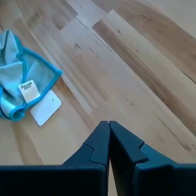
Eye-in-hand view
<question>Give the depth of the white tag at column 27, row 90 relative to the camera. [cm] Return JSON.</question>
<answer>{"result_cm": 27.6}</answer>
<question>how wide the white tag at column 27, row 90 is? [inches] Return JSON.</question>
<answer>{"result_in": 1.0}</answer>
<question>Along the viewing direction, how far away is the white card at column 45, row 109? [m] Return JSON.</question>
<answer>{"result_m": 0.272}</answer>
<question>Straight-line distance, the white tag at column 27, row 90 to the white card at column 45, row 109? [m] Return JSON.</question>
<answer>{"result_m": 0.041}</answer>
